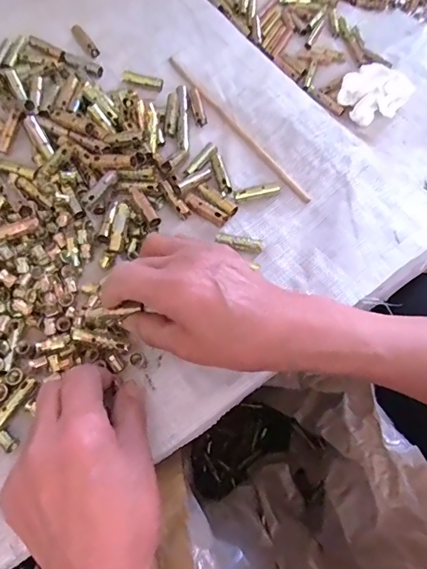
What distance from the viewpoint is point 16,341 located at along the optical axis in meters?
0.309

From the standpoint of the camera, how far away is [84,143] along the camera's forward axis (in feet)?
1.234

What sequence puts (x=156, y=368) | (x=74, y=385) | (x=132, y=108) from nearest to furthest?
(x=74, y=385), (x=156, y=368), (x=132, y=108)

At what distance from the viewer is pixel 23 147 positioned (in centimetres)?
39.0

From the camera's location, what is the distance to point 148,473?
0.818 ft

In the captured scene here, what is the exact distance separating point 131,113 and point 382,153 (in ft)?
0.820

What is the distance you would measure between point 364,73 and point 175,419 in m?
0.380

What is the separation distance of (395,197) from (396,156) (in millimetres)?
78

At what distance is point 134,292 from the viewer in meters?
0.260

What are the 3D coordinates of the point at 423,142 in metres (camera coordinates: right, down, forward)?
(0.213, -0.145, 0.435)

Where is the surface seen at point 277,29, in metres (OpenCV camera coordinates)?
(0.072, -0.287, 0.480)

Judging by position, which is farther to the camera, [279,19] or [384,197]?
[279,19]

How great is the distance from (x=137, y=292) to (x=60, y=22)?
0.369m

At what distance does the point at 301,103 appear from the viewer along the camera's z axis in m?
0.419

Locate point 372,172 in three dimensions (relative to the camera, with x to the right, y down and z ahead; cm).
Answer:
(14.2, -10.0, 38.2)

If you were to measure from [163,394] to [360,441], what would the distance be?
190 mm

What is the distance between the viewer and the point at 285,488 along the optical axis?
0.527 metres

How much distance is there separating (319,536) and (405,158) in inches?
17.42

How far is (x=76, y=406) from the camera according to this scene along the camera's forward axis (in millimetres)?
241

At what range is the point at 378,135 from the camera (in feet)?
1.433

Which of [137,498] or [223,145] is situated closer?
[137,498]

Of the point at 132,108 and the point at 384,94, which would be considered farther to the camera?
the point at 384,94

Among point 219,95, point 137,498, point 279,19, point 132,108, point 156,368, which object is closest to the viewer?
point 137,498
